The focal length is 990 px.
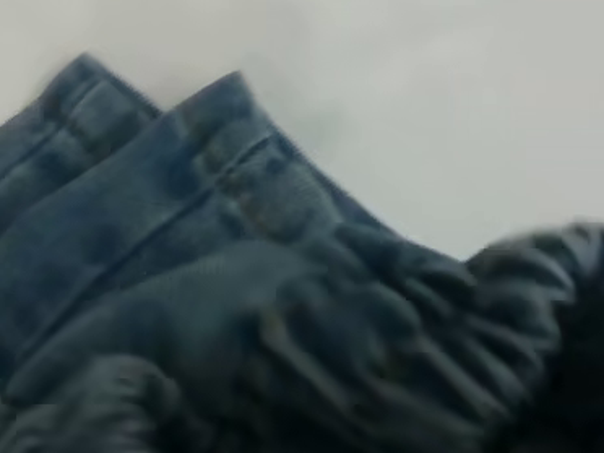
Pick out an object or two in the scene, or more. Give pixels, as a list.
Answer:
- leg (159, 153)

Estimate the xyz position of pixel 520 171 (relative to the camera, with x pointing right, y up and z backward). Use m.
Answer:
(0.064, 0.016, -0.290)

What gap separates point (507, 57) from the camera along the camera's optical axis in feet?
1.00

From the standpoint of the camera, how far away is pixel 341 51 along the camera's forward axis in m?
0.30

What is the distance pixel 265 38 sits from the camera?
29.6 cm

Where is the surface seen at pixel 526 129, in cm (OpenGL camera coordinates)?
(6.7, 2.9, -29.6)

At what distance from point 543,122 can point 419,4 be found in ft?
0.17

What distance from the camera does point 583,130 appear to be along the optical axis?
29.9 cm

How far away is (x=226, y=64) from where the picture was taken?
290mm

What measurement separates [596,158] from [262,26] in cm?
10.6

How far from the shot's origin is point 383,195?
280mm

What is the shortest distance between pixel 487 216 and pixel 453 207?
0.033 ft

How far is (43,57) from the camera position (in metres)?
0.28

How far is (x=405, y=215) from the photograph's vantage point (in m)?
0.28
